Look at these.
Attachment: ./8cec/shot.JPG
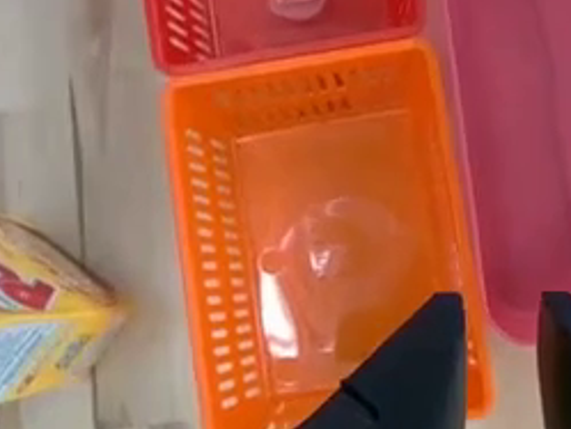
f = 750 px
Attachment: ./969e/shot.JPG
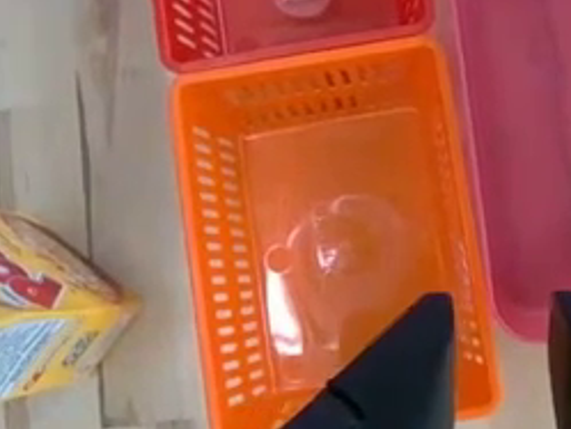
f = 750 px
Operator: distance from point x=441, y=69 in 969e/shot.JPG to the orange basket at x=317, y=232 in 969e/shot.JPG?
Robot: approximately 10.2 cm
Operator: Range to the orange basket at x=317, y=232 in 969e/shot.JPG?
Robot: approximately 35.4 cm
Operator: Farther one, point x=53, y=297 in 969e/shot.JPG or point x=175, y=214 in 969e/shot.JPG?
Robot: point x=175, y=214 in 969e/shot.JPG
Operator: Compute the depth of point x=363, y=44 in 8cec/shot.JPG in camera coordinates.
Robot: approximately 30.1 cm
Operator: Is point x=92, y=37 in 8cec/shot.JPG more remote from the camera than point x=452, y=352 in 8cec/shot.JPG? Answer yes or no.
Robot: yes
